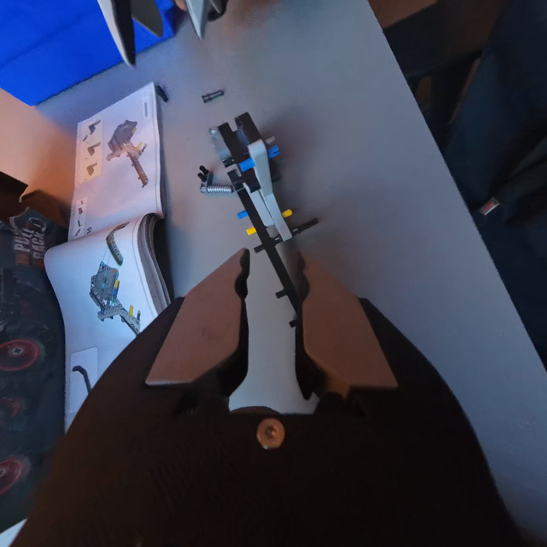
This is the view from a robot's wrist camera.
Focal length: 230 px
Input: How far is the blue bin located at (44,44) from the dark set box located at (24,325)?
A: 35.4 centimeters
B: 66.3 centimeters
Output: A
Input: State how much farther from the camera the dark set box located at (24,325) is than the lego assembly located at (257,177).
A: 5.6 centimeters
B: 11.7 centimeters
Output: A
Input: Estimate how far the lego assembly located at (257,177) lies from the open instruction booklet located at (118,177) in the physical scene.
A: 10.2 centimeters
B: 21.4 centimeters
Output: B
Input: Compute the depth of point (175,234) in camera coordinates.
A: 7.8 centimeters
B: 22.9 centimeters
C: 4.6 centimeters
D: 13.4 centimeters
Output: B
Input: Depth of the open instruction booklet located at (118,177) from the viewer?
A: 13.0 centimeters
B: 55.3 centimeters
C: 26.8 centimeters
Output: C
